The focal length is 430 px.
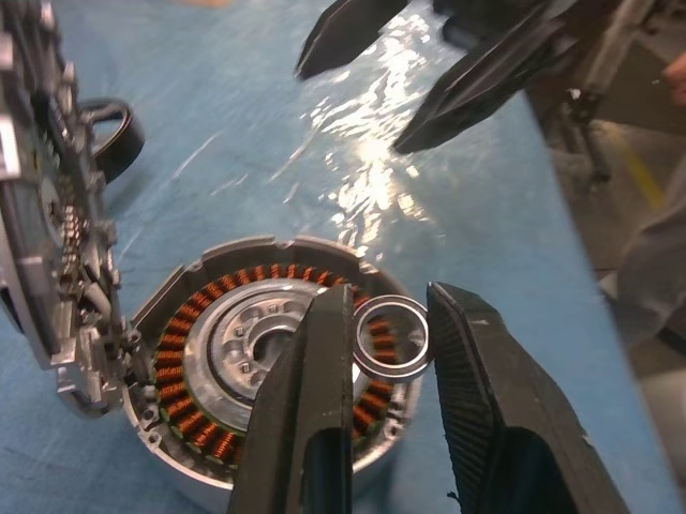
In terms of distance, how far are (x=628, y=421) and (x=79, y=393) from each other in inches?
6.93

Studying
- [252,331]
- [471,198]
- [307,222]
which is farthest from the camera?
[471,198]

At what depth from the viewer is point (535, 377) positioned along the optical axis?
6.7 cm

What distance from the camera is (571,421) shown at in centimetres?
6.1

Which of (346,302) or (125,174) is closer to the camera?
(346,302)

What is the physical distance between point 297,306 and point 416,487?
6.9cm

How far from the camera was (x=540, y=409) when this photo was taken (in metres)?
0.062

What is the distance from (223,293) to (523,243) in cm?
15.7

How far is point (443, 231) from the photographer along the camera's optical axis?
8.84 inches

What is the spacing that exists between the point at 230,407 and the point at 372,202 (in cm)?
15.0

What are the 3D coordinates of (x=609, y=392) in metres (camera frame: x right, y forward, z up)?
(0.102, 0.161, -0.052)

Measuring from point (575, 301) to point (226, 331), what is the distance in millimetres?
156

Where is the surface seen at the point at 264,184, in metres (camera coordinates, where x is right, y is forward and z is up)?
(-0.046, 0.244, 0.043)

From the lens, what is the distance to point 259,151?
0.269 meters

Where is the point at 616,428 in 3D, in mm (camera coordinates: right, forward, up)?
(99, 151, -62)

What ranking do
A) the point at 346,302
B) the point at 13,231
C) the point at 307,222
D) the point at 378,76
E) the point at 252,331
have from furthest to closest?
the point at 378,76, the point at 307,222, the point at 252,331, the point at 346,302, the point at 13,231

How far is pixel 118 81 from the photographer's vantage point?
1.043 ft

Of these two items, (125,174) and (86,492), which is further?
(125,174)

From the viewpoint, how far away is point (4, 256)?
63 mm

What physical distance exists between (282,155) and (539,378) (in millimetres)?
229

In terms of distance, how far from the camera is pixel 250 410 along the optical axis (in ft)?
0.393

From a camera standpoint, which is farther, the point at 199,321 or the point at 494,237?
the point at 494,237

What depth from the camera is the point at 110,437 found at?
0.135 m
